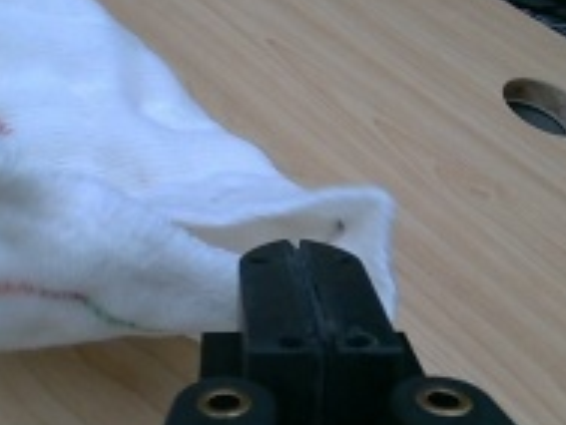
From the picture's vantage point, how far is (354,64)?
0.36m

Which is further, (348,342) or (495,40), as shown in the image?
(495,40)

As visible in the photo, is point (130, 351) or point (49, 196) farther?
point (130, 351)

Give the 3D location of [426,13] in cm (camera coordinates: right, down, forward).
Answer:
(8.8, -12.3, 41.8)

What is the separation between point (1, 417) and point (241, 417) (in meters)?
0.15

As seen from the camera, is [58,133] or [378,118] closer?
[58,133]

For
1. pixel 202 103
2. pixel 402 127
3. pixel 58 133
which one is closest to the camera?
pixel 58 133

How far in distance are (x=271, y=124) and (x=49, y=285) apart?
177 millimetres

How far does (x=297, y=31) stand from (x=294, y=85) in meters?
0.05

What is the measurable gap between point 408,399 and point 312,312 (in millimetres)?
21

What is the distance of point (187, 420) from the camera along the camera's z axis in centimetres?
6.6

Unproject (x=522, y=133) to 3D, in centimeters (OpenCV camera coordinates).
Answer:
(12.5, -4.1, 35.2)

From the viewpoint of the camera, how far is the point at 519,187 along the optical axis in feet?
1.05

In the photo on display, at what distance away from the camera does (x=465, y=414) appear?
68mm

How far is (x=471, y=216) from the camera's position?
0.30 metres

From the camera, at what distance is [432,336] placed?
24.6 cm

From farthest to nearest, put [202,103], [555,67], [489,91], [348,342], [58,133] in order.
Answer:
1. [555,67]
2. [489,91]
3. [202,103]
4. [58,133]
5. [348,342]

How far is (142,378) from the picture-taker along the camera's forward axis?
0.21 metres

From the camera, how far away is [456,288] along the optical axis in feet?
0.87

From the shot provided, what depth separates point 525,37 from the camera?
425mm

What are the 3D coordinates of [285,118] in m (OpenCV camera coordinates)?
(0.001, -0.045, 0.314)

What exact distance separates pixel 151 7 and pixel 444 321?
225 mm

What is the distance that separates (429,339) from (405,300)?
0.060 feet
